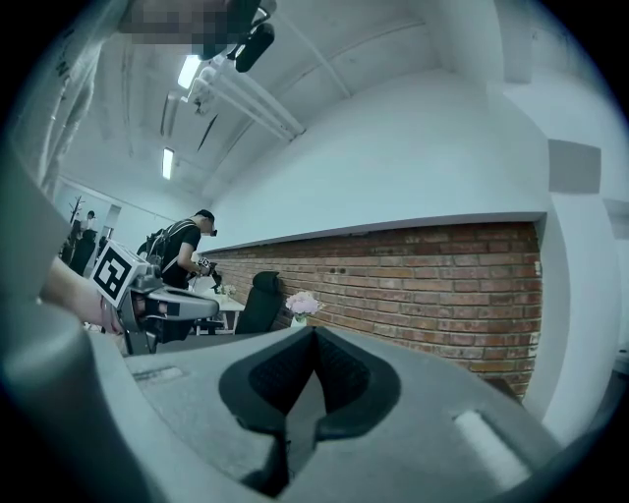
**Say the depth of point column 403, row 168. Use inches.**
26.7 in

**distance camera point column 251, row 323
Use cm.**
107.6 cm

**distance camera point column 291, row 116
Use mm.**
1380 mm

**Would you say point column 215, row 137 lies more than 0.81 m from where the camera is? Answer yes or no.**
yes

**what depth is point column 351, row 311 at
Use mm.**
809 mm

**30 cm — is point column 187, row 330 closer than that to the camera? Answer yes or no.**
yes

